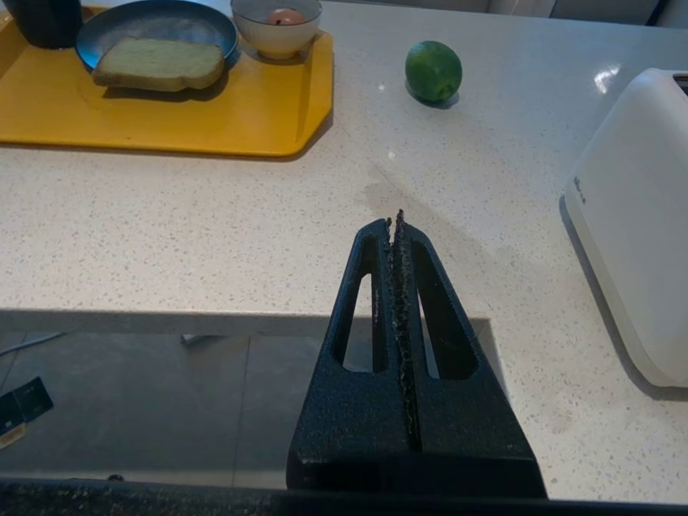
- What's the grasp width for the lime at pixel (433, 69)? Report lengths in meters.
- 0.073 m
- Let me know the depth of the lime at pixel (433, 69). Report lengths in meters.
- 0.553 m
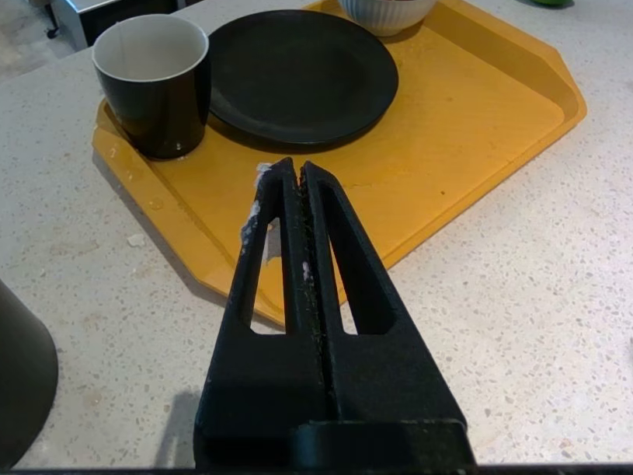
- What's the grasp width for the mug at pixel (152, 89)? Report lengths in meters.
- 0.085 m
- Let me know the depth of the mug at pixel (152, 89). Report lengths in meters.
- 0.368 m
